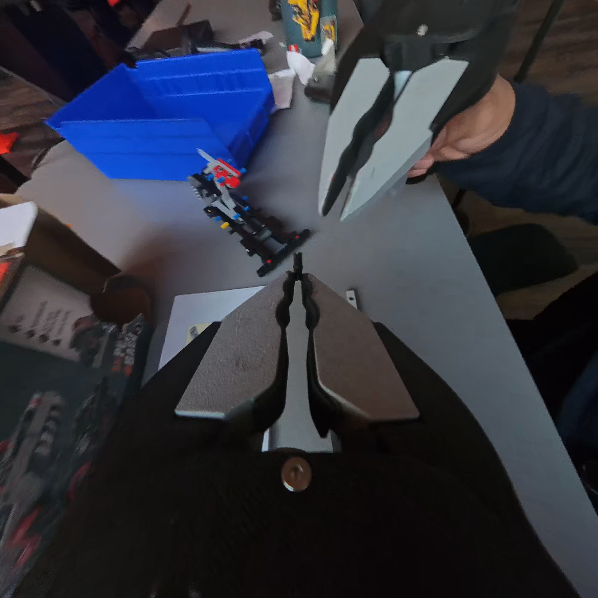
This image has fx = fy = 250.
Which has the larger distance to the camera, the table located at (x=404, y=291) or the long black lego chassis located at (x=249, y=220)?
The long black lego chassis.

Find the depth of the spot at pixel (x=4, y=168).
157.3 cm.

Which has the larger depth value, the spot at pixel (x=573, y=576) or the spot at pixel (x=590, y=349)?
The spot at pixel (x=590, y=349).

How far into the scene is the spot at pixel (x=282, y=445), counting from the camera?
22.3 cm.

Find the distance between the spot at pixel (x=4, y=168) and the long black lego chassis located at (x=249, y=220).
229.5 cm.

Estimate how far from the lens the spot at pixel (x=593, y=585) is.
16.1 cm.

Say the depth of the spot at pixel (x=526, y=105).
21.2 cm.

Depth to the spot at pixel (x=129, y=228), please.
39.3 cm.

